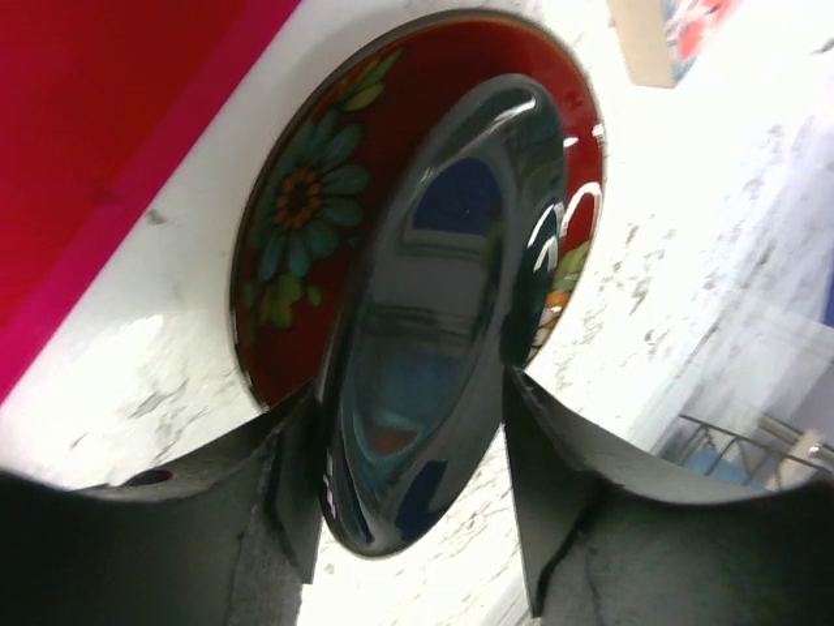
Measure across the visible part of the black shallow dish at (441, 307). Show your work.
Actual size: about 13.8 cm
Edge pixels: (350, 548), (531, 80)
Apparent size = sqrt((531 - 350)^2 + (548 - 80)^2) = 502 px
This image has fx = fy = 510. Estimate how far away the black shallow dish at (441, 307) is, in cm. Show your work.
Depth = focal length * actual size / apparent size = 510 * 13.8 / 502 = 14.0 cm
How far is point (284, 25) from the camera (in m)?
0.137
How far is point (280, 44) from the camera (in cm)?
13.9
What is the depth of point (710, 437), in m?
0.471
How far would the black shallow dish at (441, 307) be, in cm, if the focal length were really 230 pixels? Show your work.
Depth = focal length * actual size / apparent size = 230 * 13.8 / 502 = 6.3 cm
